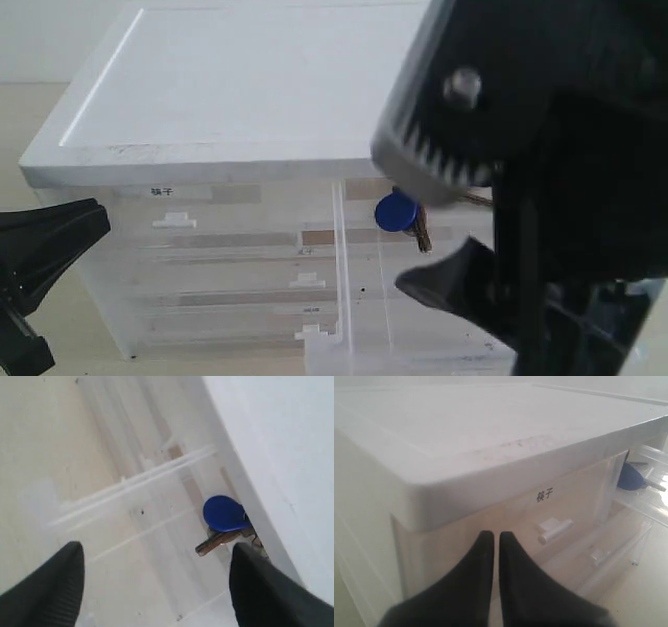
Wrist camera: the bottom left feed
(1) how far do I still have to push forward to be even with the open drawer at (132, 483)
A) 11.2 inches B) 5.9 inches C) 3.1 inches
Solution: A
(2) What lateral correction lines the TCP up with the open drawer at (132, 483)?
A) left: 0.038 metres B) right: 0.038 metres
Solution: A
